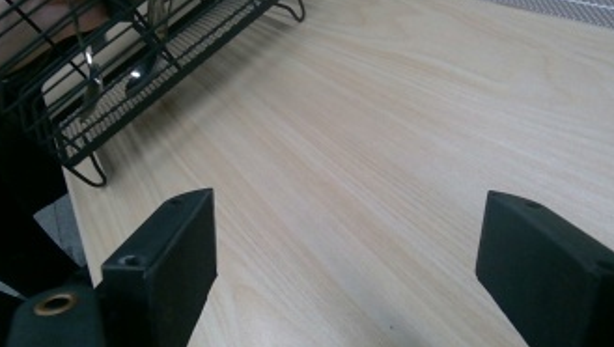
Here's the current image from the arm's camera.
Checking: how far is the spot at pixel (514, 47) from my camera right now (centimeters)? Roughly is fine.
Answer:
~21 cm
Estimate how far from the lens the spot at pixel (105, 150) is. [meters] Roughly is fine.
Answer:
~0.32 m
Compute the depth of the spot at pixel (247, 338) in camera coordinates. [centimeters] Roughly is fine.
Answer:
~17 cm
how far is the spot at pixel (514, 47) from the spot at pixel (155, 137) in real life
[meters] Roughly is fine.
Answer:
~0.24 m
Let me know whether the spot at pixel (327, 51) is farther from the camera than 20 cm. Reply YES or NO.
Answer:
YES
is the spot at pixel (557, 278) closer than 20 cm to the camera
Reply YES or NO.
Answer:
YES
